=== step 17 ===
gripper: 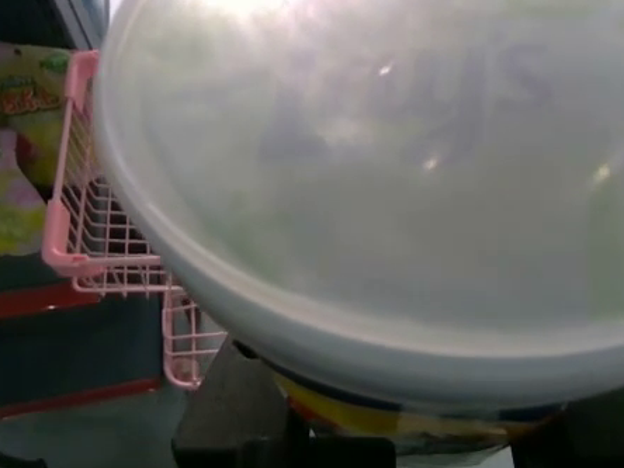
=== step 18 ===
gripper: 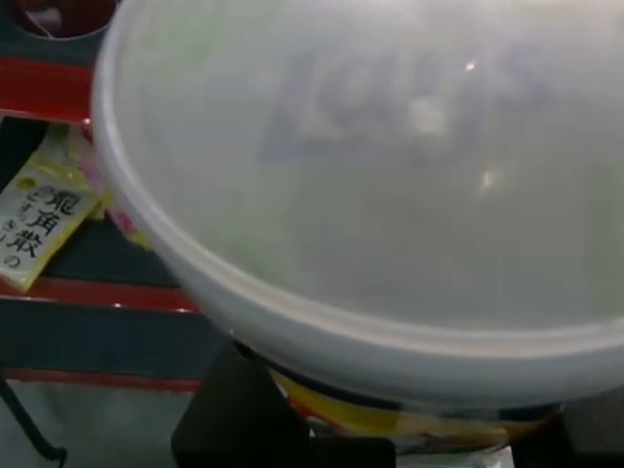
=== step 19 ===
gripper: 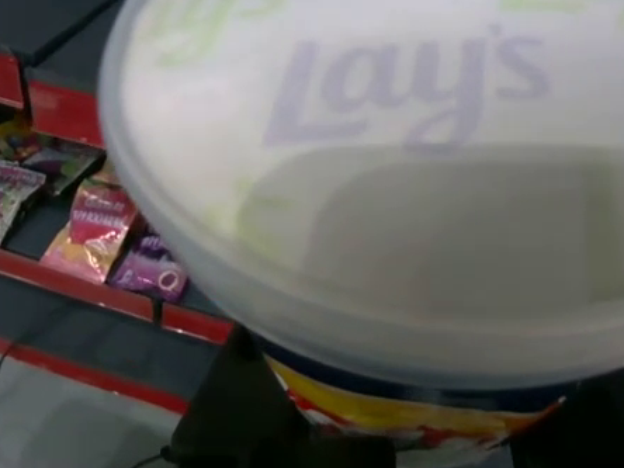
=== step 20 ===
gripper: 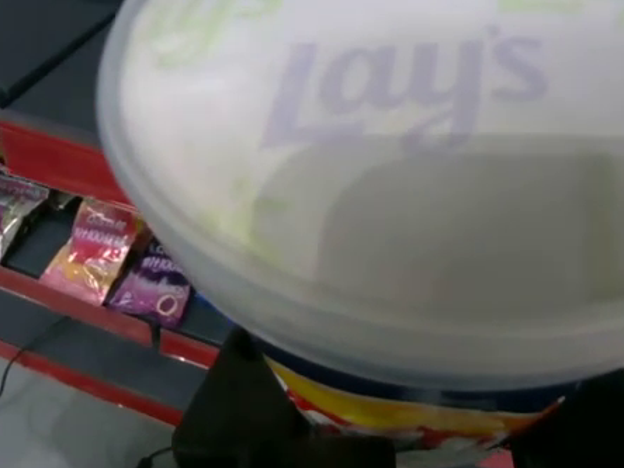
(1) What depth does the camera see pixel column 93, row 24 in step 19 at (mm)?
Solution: 441
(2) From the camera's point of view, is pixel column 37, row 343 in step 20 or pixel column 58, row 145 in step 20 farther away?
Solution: pixel column 37, row 343 in step 20
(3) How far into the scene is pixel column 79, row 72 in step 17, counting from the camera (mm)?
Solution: 606
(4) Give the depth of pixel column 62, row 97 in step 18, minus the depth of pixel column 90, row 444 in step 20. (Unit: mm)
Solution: -701
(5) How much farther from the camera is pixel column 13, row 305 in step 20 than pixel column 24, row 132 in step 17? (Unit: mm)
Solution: 442
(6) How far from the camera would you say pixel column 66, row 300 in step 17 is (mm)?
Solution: 718
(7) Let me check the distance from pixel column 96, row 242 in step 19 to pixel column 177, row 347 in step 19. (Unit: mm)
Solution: 398
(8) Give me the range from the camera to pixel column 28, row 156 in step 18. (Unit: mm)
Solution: 775
